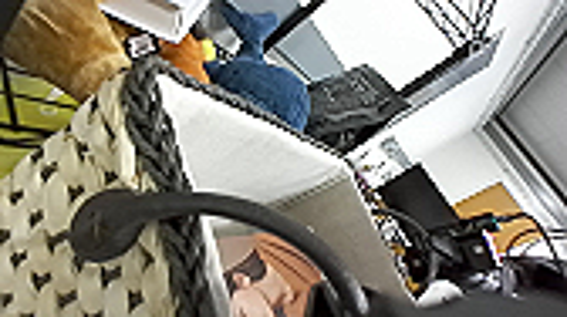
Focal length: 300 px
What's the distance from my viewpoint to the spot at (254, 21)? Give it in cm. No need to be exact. 67 cm
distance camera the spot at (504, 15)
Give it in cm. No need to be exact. 137 cm
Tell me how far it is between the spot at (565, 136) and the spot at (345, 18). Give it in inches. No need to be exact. 124 in
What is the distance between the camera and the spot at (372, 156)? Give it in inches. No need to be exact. 106 in
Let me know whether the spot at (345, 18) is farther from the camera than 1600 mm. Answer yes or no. No
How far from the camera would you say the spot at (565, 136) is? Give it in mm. 2845 mm
